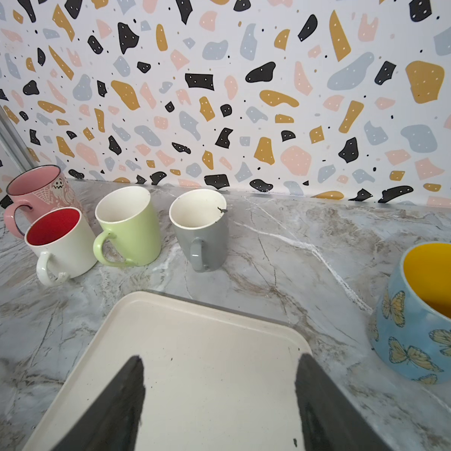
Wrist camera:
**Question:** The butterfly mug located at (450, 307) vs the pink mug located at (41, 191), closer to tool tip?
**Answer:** Between the butterfly mug located at (450, 307) and the pink mug located at (41, 191), the end effector is closest to the butterfly mug.

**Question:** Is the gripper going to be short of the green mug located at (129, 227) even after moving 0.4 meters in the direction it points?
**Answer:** No

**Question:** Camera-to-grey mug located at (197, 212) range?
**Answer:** In this image, the depth of the grey mug located at (197, 212) is roughly 0.386 meters.

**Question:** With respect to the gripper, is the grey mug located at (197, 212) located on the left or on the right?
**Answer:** Measured against the claw, the grey mug located at (197, 212) lies left.

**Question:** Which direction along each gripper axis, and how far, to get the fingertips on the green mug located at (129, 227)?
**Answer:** In the end effector's own frame, reaching the green mug located at (129, 227) takes a move of 0.132 meters to the left, 0.076 meters down and 0.254 meters forward.

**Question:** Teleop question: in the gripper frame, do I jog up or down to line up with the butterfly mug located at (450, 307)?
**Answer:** In the end effector's frame, pointing straight at the butterfly mug located at (450, 307) requires the gripper to move down.

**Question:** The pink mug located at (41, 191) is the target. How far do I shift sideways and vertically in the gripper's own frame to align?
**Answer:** Aligning the claw with the pink mug located at (41, 191) in the gripper's frame takes 0.293 meters to the left and 0.051 meters down.

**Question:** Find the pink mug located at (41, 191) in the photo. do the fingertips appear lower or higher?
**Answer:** In the photo, the fingertips appear lower than the pink mug located at (41, 191).

